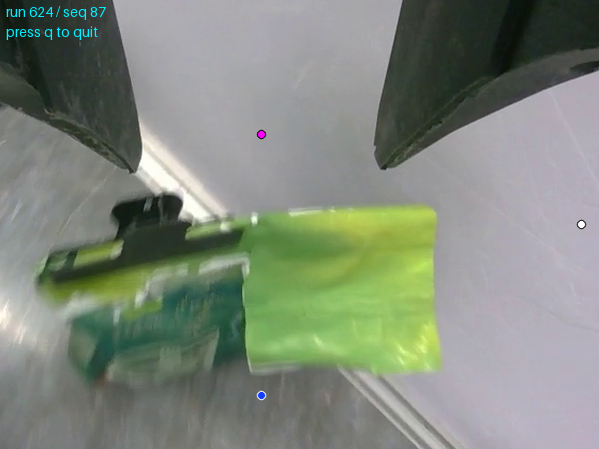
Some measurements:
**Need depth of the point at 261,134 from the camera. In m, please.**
0.439

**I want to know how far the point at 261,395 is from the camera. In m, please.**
0.432

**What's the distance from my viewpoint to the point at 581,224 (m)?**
0.338

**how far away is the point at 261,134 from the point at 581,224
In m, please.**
0.265

